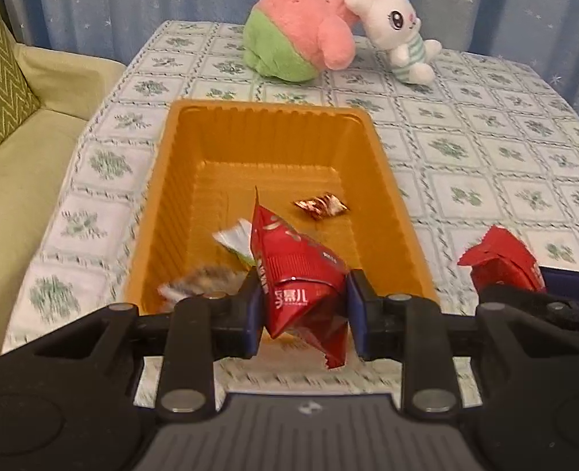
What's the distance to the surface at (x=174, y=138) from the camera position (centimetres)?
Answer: Approx. 38.9 centimetres
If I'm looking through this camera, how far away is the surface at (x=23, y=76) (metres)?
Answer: Approx. 0.990 metres
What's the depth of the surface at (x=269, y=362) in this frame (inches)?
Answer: Approx. 12.5 inches
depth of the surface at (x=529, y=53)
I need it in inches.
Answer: Approx. 31.8 inches
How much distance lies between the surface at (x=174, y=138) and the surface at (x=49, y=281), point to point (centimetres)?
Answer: Approx. 17.8 centimetres
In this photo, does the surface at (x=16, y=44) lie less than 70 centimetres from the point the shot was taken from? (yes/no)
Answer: No
